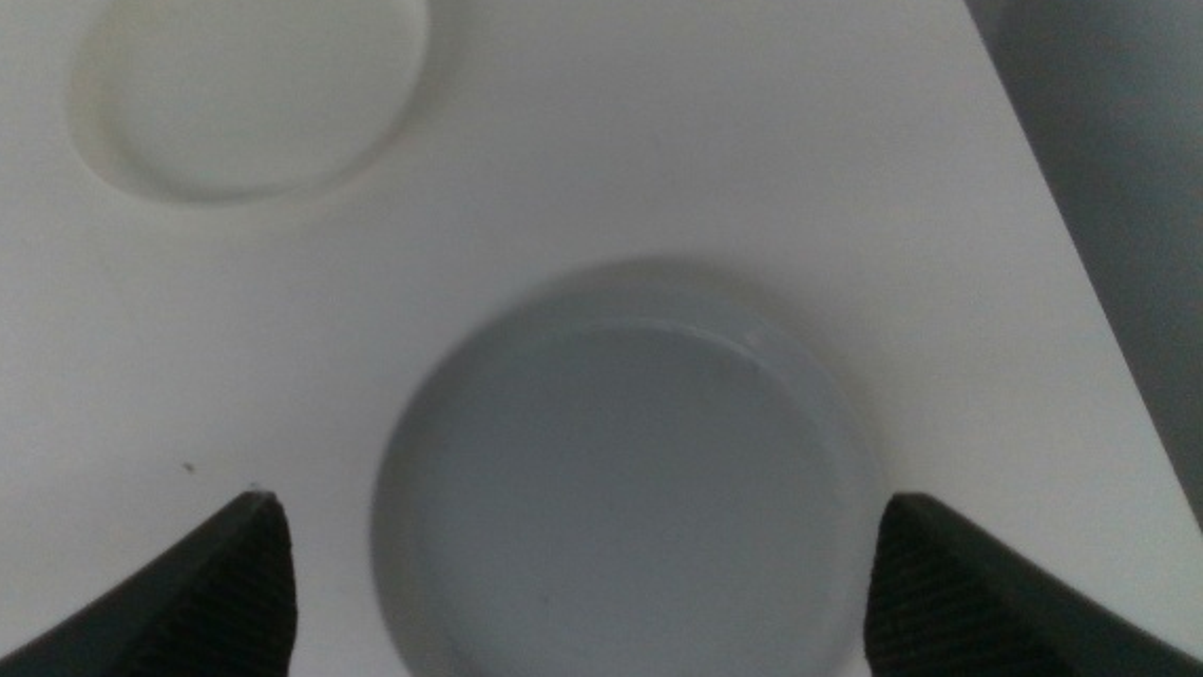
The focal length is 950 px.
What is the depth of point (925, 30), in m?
0.441
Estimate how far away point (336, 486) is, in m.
0.379
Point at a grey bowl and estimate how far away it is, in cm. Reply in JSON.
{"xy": [623, 505], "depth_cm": 35.9}
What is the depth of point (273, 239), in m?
0.435
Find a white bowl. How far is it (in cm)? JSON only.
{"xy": [254, 72], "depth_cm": 47.9}
